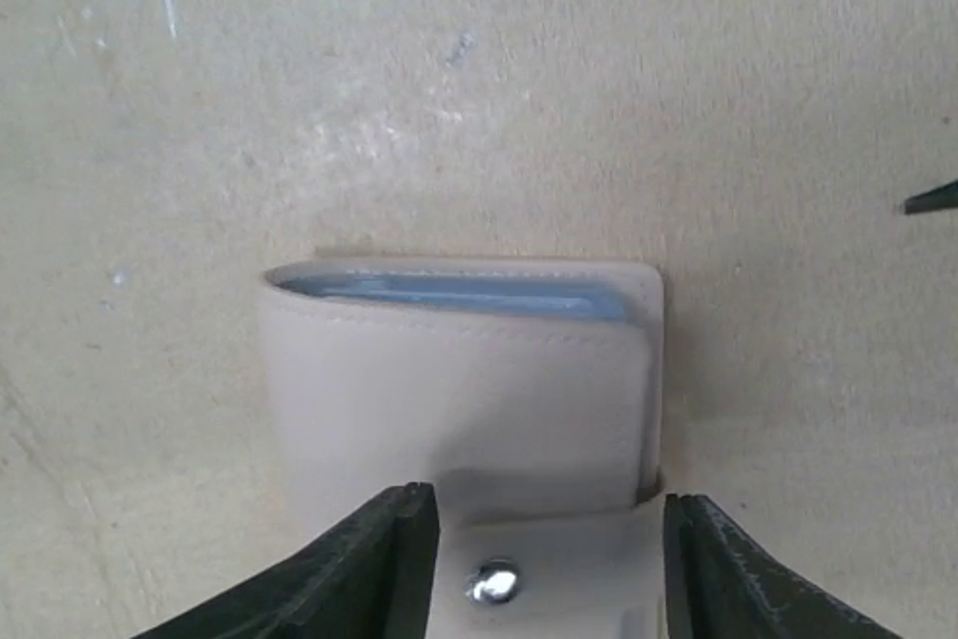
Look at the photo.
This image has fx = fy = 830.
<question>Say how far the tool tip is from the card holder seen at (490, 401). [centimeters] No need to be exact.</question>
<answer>2 cm</answer>
